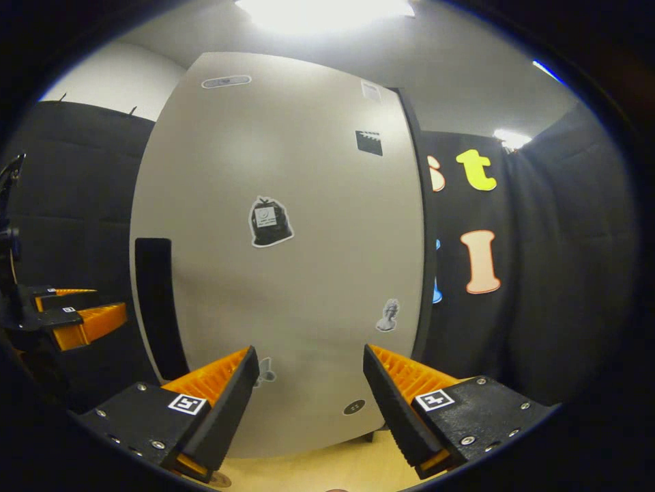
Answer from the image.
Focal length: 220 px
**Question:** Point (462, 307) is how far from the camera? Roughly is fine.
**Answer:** 79 cm

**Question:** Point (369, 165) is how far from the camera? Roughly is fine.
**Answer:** 24 cm

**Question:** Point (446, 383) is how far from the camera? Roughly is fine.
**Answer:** 8 cm

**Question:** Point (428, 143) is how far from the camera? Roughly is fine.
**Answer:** 107 cm

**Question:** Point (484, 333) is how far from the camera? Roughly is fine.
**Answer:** 73 cm

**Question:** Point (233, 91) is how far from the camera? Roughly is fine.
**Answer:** 15 cm

